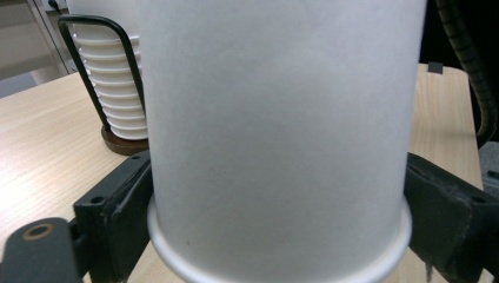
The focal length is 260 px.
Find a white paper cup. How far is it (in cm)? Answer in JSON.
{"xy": [279, 79], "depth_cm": 4.6}
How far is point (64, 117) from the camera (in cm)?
33.3
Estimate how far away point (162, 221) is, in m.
0.070
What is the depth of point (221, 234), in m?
0.058
